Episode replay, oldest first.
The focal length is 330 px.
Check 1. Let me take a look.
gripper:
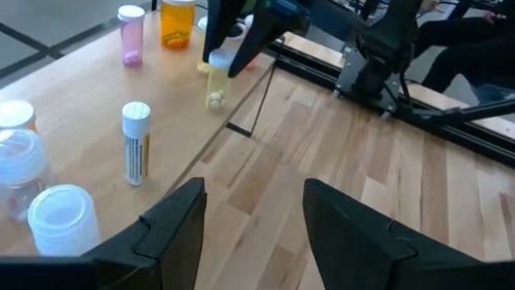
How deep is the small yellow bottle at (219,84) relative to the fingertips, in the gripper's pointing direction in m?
0.266 metres

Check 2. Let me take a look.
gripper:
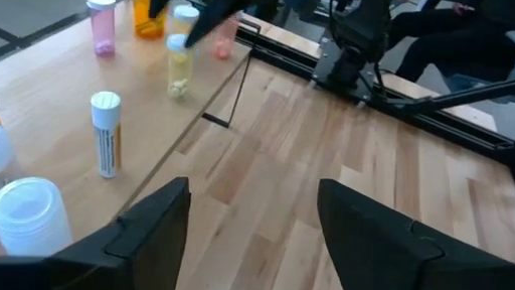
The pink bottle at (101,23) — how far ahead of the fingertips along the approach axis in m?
0.265 metres

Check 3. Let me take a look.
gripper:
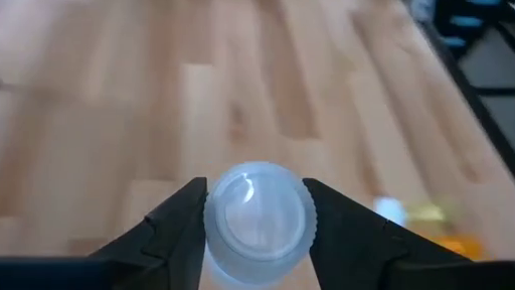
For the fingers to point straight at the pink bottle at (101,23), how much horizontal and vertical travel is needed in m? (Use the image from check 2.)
left: 0.147 metres, up: 0.052 metres

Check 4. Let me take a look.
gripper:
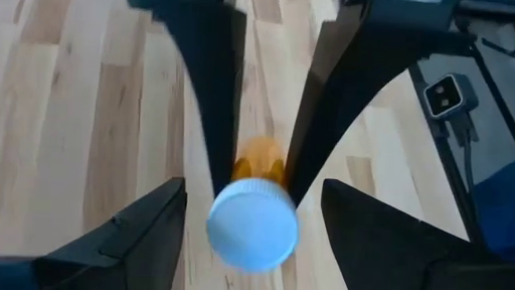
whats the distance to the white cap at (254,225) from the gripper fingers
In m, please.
0.024 metres

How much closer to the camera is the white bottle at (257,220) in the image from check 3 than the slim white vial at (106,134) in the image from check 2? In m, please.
0.132 metres

